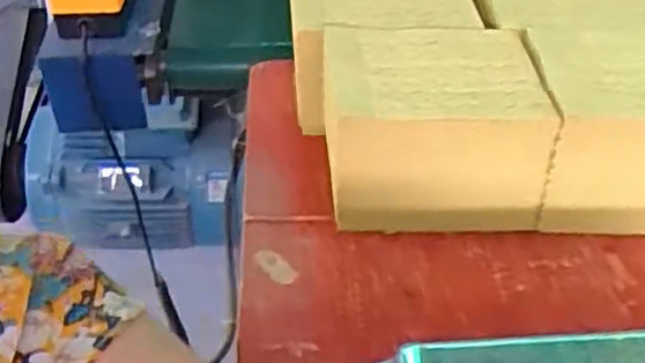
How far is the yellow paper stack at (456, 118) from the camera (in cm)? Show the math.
Endpoints: (324, 124), (559, 124)
Actual size ~ 19.2 cm
Size in pixels = 559 - 324 = 235 px
Focal length ~ 780 px
Depth = focal length * actual size / size in pixels = 780 * 19.2 / 235 = 63.7 cm
